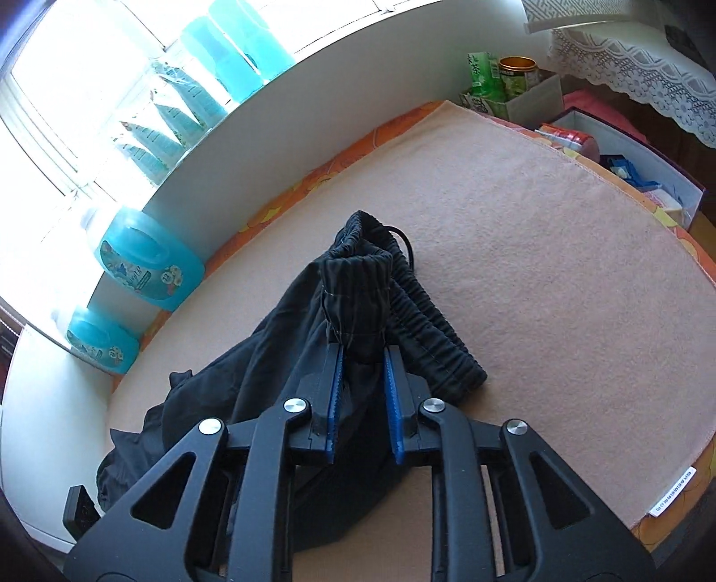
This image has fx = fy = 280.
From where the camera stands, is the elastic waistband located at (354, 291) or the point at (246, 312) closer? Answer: the elastic waistband located at (354, 291)
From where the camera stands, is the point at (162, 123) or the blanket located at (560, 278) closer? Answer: the blanket located at (560, 278)
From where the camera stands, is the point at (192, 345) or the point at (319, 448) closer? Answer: the point at (319, 448)
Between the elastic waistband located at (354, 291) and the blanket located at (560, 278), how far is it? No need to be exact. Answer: approx. 0.17 meters
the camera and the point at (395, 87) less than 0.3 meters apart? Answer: no
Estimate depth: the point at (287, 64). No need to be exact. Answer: approx. 0.37 meters
